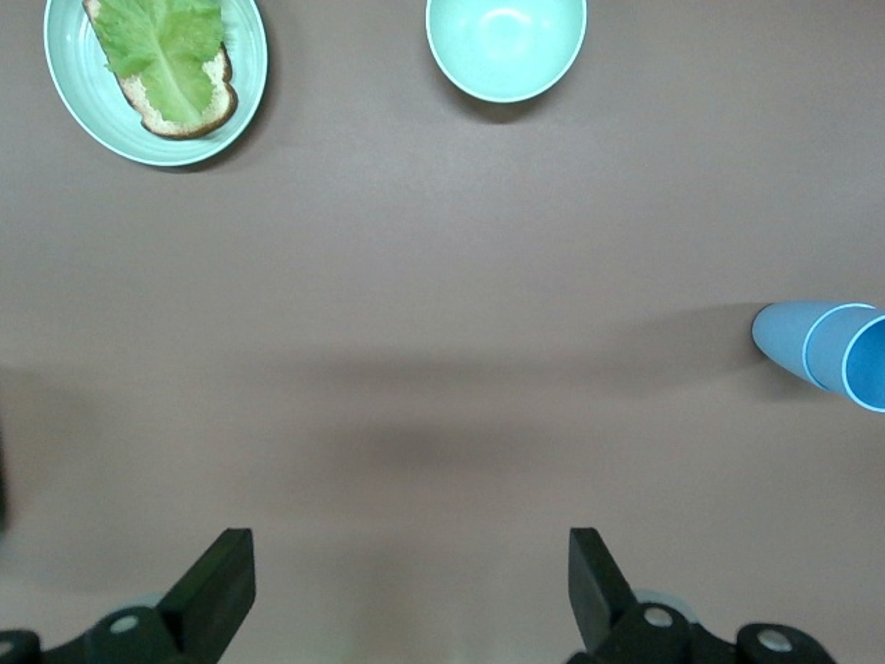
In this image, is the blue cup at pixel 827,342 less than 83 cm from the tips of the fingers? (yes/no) Yes.
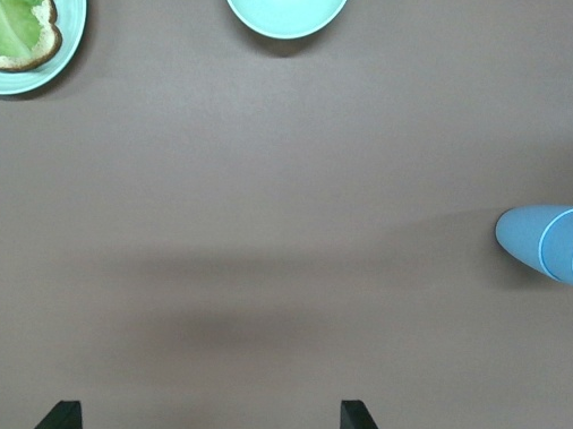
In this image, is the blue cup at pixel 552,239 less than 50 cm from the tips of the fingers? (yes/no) Yes.
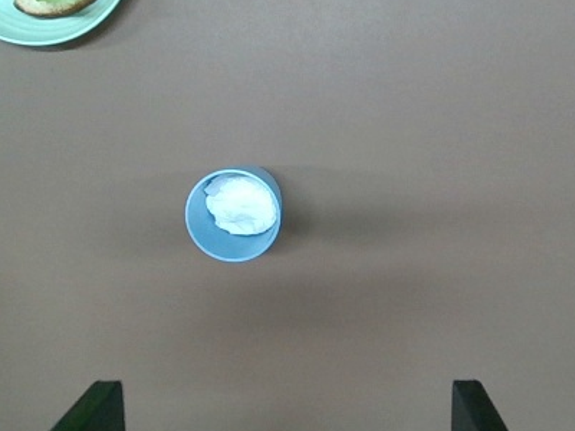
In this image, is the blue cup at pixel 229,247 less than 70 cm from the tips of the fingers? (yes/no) Yes.
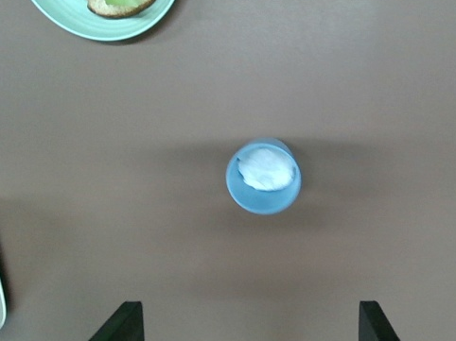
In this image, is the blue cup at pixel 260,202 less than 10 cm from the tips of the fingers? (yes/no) No.
